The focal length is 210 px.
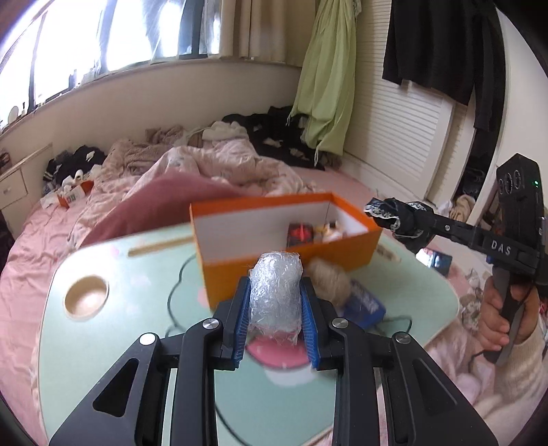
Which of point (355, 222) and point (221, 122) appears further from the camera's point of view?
point (221, 122)

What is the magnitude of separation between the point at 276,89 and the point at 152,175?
1.077 metres

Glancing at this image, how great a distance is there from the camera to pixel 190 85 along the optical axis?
0.969m

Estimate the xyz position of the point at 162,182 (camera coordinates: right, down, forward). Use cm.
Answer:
(-22.3, -9.6, 37.7)

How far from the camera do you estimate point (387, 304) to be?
0.730 feet

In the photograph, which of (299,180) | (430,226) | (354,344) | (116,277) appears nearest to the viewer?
(354,344)

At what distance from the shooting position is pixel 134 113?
916mm

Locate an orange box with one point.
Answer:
[251,262]

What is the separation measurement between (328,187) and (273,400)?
0.861 meters

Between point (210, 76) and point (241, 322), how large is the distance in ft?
4.486

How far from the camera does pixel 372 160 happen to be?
91.8 centimetres

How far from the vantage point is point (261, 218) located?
300mm

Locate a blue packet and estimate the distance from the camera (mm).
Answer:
(365, 304), 201 mm

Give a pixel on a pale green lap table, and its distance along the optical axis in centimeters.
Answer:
(144,271), 23.8 centimeters

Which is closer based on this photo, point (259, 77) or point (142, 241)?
point (142, 241)

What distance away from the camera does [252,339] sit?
0.598ft

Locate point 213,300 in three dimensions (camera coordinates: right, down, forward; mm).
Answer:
(-58, 68, 193)

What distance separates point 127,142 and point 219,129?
55.4cm

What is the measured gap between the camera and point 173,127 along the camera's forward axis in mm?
1050

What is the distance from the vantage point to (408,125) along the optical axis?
2.198 feet
